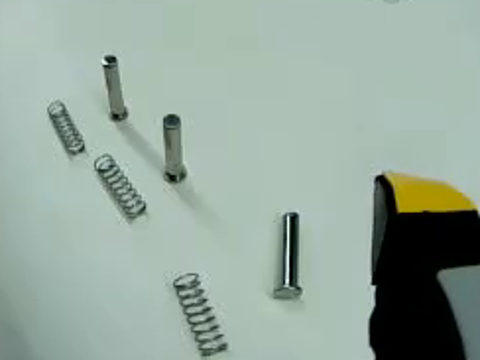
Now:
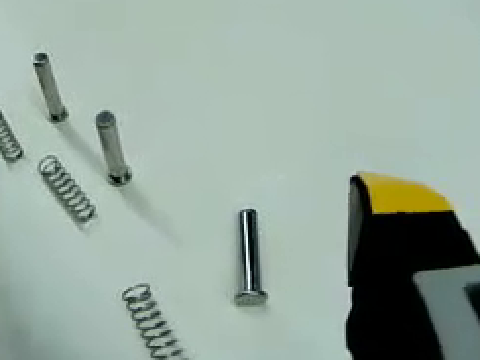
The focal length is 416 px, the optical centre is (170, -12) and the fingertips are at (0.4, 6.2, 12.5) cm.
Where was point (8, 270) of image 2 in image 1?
[61, 257]
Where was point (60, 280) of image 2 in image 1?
[110, 268]
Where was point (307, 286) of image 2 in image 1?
[337, 286]
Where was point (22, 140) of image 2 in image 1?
[84, 135]
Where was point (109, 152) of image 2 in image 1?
[170, 151]
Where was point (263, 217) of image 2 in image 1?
[304, 220]
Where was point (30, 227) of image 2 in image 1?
[83, 219]
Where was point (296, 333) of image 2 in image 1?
[327, 326]
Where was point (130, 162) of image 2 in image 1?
[186, 162]
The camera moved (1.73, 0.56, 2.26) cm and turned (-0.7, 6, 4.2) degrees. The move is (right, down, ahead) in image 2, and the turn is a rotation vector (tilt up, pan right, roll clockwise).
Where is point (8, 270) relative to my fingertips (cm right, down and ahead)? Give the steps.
In image 1: (61, 257)
Lens distortion: too large to triangulate
Depth by eye ≈ 18.6 cm
Right of the camera ≈ -9.3 cm
Down from the camera ≈ 16.3 cm
From the fingertips = (right, down, depth) - fingertips = (-9.3, 16.3, 18.6) - (0.4, 6.2, 12.5) = (-9.7, 10.1, 6.1) cm
Between the fingers? no
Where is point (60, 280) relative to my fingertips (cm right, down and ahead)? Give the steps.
In image 1: (110, 268)
Lens distortion: too large to triangulate
Depth by eye ≈ 18.4 cm
Right of the camera ≈ -6.2 cm
Down from the camera ≈ 16.2 cm
From the fingertips = (right, down, depth) - fingertips = (-6.2, 16.2, 18.4) - (0.4, 6.2, 12.5) = (-6.6, 10.0, 5.9) cm
Between the fingers? no
